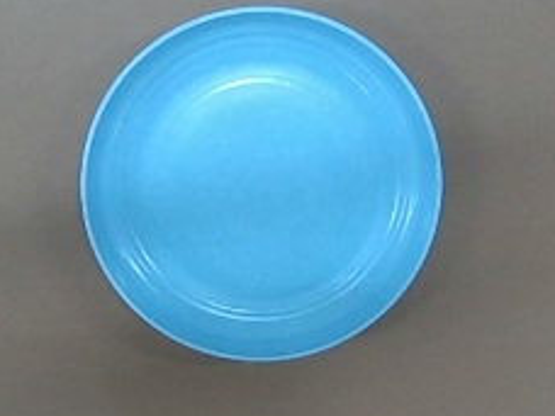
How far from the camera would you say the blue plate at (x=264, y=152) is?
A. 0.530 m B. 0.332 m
A.
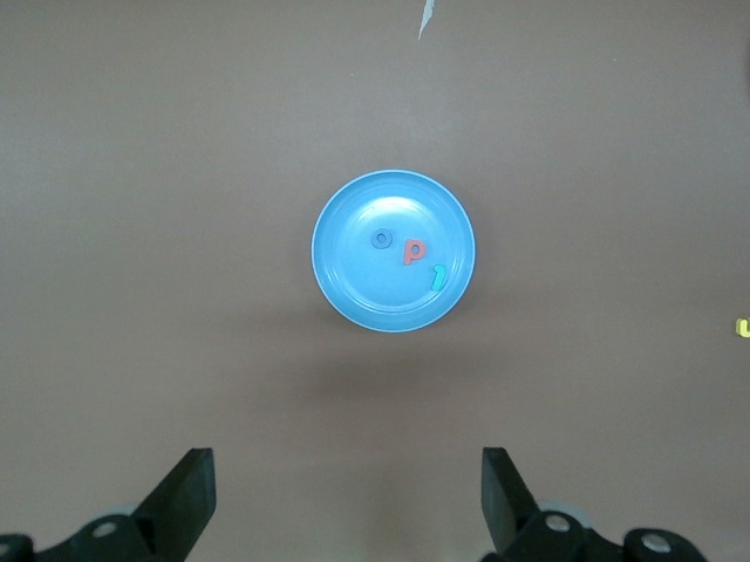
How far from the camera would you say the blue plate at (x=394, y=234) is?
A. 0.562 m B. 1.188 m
A.
